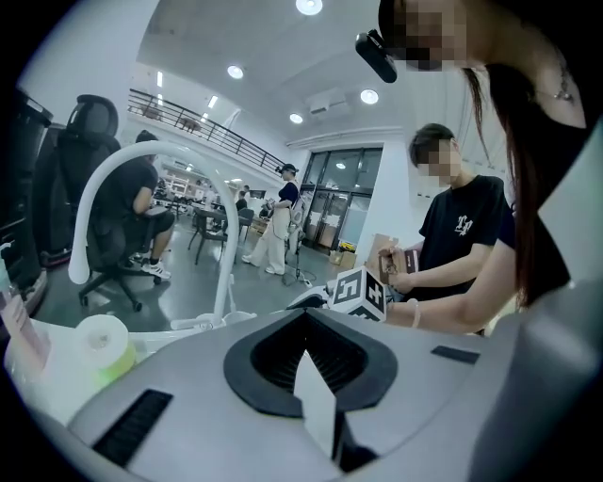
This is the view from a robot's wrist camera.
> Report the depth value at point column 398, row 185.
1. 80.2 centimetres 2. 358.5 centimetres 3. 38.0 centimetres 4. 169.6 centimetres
2
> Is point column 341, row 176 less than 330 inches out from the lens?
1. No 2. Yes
2
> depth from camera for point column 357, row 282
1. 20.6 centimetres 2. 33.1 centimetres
1
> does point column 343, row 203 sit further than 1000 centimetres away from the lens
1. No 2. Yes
1
